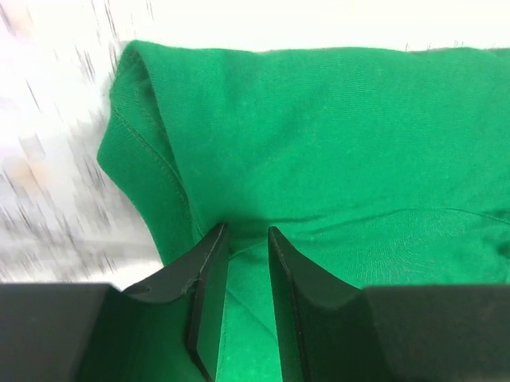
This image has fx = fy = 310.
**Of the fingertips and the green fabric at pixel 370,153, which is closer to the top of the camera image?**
the green fabric at pixel 370,153

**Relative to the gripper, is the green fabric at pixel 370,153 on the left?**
nope

